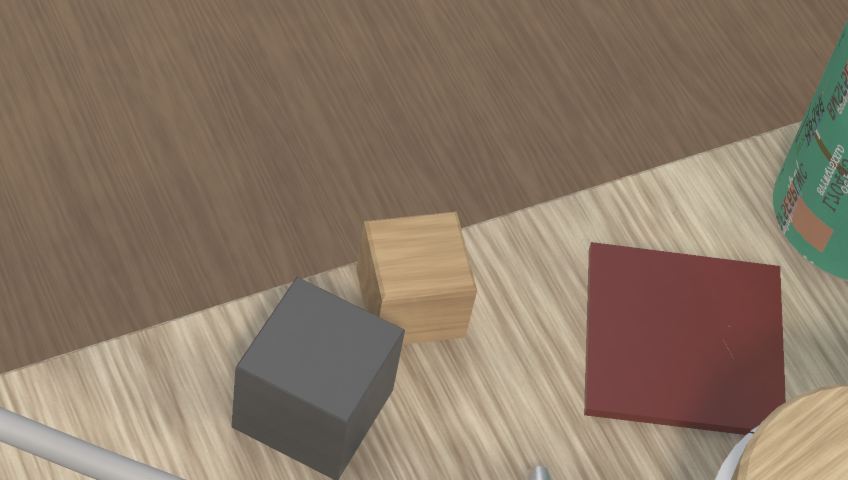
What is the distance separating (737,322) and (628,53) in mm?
1254

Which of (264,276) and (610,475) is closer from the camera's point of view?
(610,475)

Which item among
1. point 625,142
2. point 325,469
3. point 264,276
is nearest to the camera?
point 325,469

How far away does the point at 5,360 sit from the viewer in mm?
1648

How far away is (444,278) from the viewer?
0.657 m

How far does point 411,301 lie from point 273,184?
3.743ft

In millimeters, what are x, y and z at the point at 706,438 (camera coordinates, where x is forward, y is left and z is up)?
(672, -99, -69)

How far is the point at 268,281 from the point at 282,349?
43.43 inches

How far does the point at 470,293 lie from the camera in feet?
2.160

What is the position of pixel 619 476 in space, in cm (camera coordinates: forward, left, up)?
(65.9, -6.7, -8.1)

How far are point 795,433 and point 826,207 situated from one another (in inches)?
6.87

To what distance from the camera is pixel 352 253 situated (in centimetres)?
175.2

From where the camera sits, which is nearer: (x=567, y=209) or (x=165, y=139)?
(x=567, y=209)

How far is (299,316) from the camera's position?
24.92 inches

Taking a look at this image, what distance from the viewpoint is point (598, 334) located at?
68.6 centimetres

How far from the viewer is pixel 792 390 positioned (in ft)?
2.255

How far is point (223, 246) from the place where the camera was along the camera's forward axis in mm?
1740

